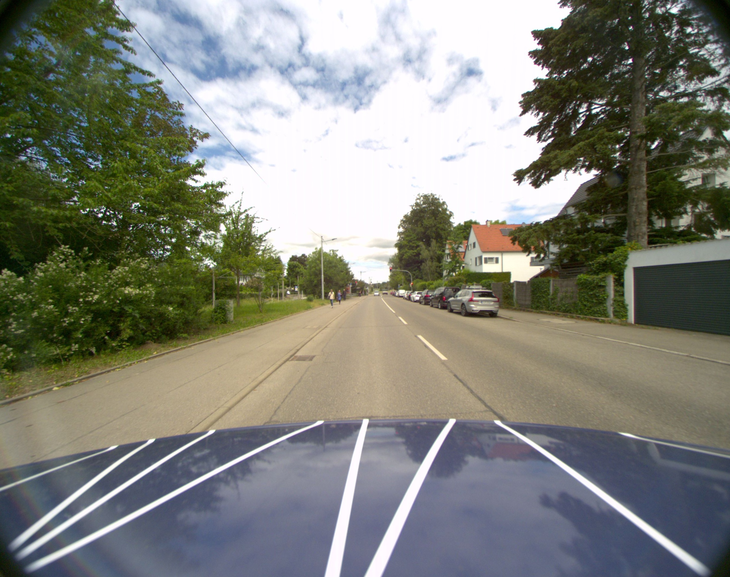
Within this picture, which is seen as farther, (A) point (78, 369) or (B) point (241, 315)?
(B) point (241, 315)

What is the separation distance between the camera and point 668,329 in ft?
30.8

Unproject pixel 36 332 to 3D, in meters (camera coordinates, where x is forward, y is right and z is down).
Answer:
(4.80, -6.18, 0.76)

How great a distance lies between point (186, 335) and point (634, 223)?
21187 millimetres

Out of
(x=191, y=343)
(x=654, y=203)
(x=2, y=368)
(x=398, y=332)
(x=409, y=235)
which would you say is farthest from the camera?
(x=409, y=235)

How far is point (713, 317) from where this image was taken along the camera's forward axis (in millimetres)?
8161

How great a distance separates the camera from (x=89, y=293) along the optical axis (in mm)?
5485

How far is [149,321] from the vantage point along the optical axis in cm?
694

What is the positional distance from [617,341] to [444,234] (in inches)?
2135

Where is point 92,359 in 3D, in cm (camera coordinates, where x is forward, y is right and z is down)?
(625, -668, 165)

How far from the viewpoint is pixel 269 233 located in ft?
59.8

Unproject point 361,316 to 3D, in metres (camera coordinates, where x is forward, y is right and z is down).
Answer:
(15.88, -0.31, 1.54)

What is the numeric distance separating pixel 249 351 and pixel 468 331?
8.42 metres

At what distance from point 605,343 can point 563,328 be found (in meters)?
3.34

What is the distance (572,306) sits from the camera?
12939mm

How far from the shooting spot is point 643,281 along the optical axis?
1022 centimetres

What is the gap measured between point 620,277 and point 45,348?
61.7ft

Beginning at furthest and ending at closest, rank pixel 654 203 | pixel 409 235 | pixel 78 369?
pixel 409 235
pixel 654 203
pixel 78 369

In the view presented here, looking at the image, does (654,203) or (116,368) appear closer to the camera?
(116,368)

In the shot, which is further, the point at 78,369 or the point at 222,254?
the point at 222,254

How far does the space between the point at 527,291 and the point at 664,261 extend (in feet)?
24.8

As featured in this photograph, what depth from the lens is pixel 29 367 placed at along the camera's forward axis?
4725mm

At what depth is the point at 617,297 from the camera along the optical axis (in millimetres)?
11001
